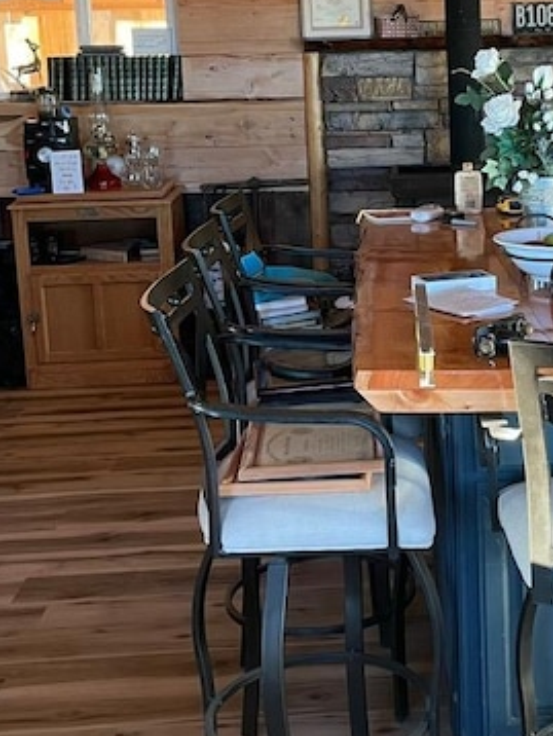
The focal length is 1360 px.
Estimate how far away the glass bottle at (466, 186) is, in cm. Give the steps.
Edges: (468, 162), (468, 217)
True size ≈ 16.5 cm
Apparent size = 217 - 162 = 55 px
Distance = focal length · true size / apparent size = 1360 · 16.5 / 55 = 408.0 cm
